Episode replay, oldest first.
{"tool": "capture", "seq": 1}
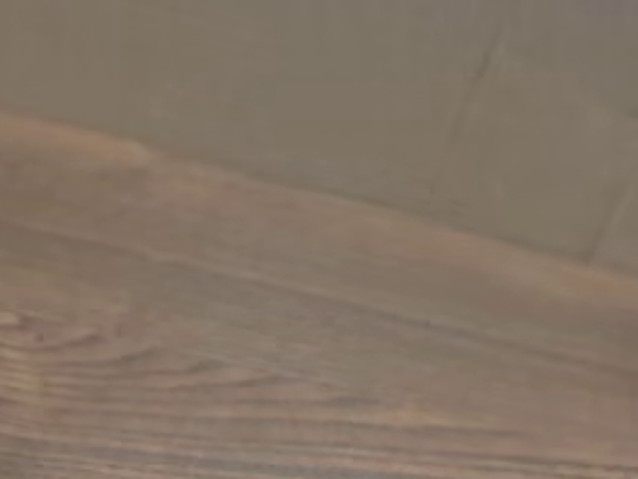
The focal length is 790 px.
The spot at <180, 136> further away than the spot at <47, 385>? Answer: yes
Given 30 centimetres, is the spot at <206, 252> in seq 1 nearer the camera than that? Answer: no
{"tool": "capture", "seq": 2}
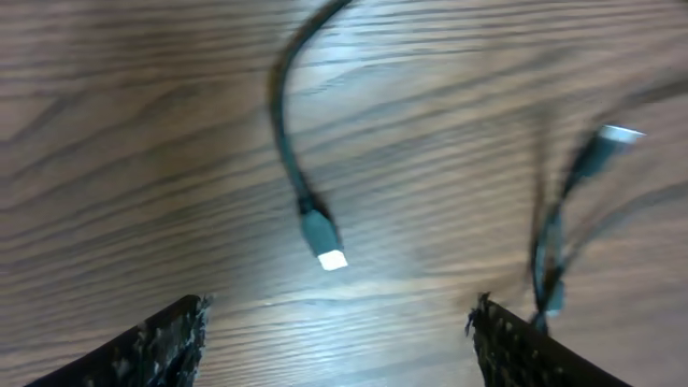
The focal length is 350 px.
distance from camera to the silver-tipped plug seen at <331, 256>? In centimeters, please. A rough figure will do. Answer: 19 centimetres
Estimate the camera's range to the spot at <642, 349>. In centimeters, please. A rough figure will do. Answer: 28 centimetres
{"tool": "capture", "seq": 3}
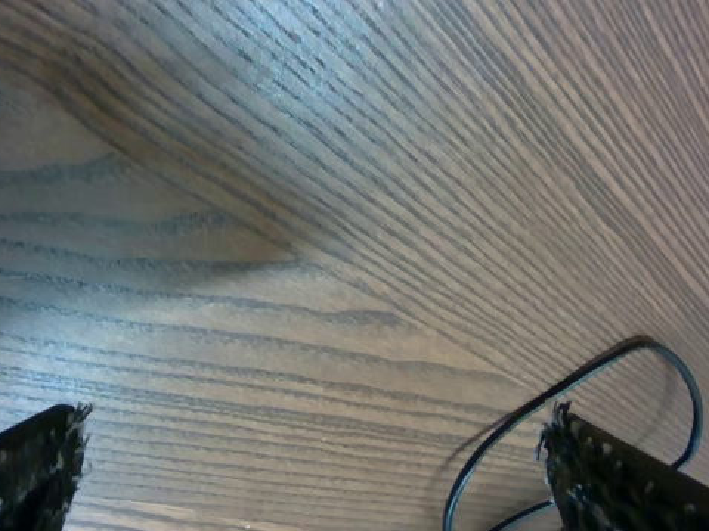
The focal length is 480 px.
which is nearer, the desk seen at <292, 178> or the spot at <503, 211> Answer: the desk seen at <292, 178>
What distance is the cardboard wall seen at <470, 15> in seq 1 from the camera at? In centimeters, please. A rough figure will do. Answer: 58 centimetres
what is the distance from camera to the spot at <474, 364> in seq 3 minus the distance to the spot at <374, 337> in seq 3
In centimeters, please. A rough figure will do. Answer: 4 centimetres
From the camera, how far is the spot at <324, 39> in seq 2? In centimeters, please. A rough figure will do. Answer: 15 centimetres
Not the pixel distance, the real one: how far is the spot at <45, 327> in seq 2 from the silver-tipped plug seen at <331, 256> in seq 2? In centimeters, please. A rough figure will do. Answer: 15 centimetres
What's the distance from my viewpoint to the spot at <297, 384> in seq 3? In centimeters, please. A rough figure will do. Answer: 19 centimetres
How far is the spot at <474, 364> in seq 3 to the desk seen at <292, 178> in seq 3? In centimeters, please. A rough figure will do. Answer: 13 centimetres
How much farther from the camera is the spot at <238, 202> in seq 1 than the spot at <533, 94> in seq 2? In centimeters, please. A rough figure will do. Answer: 38 centimetres
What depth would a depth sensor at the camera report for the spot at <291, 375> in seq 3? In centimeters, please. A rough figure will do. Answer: 18 centimetres
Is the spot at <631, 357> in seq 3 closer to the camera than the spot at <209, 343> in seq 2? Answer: no
